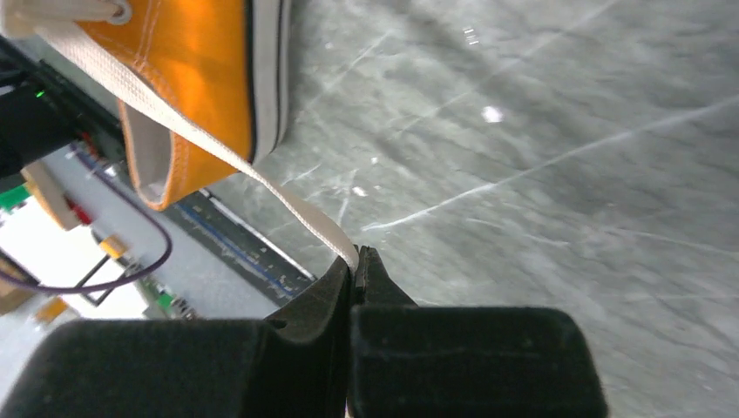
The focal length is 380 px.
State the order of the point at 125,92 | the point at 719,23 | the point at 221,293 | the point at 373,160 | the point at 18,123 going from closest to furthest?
the point at 719,23 → the point at 125,92 → the point at 373,160 → the point at 18,123 → the point at 221,293

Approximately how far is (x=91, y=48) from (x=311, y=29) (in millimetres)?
81

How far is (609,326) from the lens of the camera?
17.9 cm

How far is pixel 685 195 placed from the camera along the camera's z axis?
12.3cm

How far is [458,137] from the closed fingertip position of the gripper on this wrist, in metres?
0.063

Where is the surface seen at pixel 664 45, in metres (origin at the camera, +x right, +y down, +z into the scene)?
(0.079, -0.044, 0.102)

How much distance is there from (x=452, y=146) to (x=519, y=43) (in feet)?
0.165

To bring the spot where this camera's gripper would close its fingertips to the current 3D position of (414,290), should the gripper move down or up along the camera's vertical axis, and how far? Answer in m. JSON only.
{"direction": "down", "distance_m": 0.037}

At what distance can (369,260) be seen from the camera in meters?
0.127

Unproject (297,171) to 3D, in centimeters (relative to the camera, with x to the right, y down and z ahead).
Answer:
(-4.9, -2.3, 23.8)

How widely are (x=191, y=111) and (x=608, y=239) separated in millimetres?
179

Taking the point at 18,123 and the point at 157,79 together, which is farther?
the point at 18,123

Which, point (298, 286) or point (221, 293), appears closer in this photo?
point (298, 286)

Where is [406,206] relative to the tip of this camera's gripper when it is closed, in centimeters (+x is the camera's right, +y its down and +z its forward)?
(2.2, -1.9, 5.3)

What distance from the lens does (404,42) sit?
0.143 metres

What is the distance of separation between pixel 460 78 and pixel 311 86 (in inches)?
3.04

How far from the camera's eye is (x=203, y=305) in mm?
660

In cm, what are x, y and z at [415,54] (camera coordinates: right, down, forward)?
(1.5, -5.8, 14.4)

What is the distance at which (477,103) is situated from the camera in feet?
0.468

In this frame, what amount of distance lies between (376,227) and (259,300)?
27.4cm

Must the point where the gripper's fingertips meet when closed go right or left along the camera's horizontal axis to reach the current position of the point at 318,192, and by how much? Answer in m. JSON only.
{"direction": "left", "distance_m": 0.031}

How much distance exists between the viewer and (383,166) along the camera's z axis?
0.193 m

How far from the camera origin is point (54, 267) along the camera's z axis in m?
2.203

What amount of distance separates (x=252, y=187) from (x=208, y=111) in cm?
12.7

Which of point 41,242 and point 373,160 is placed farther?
point 41,242

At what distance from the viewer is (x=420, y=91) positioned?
15.3 cm

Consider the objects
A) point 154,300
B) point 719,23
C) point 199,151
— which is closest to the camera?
point 719,23
